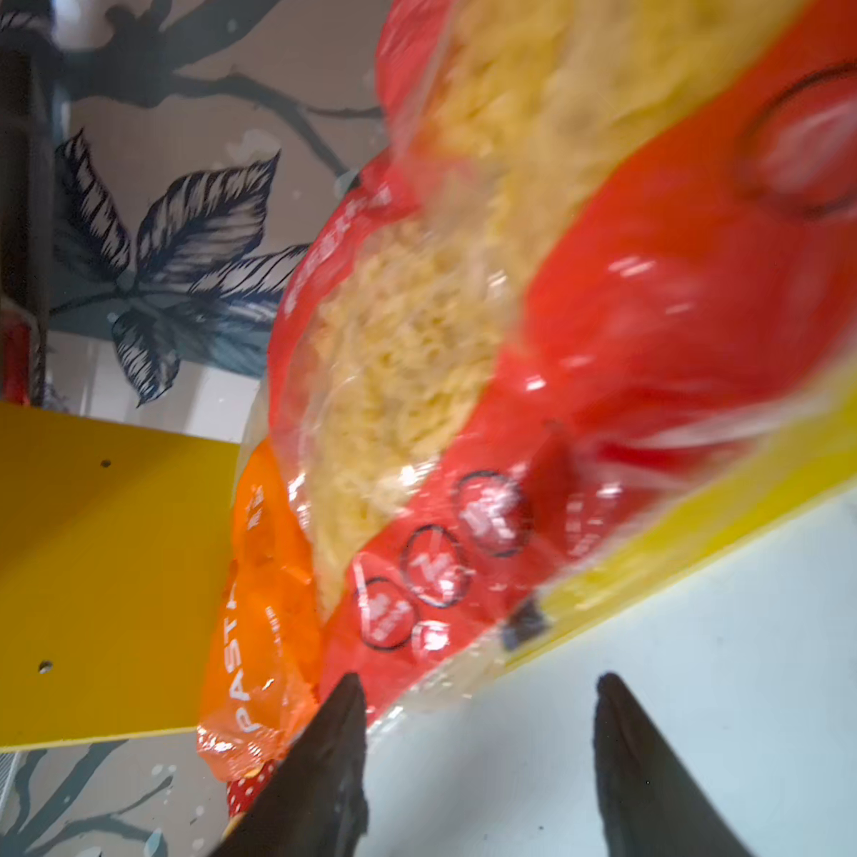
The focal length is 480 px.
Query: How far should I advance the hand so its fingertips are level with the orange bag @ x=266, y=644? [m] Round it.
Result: 0.11
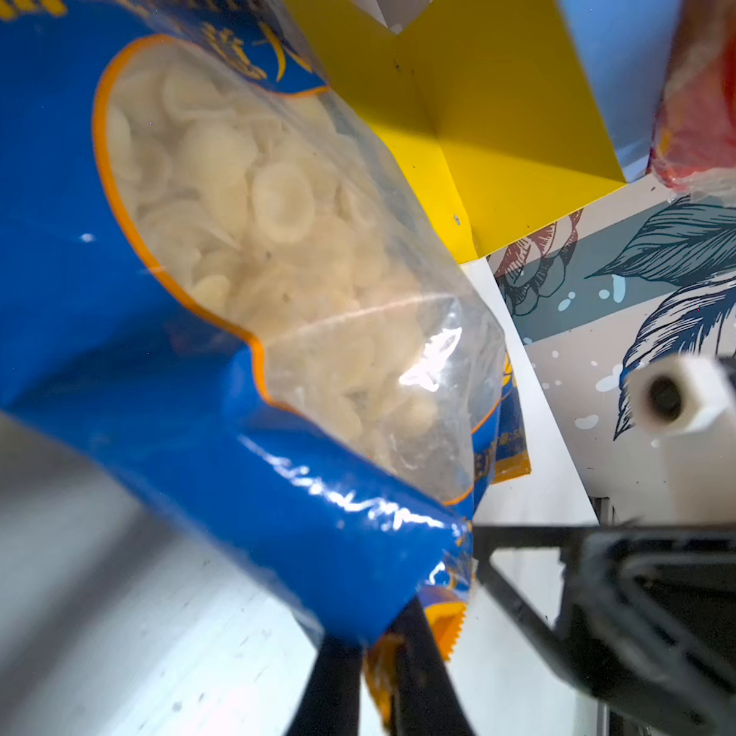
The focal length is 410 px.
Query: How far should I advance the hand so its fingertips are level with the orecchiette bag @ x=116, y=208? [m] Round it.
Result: 0.01
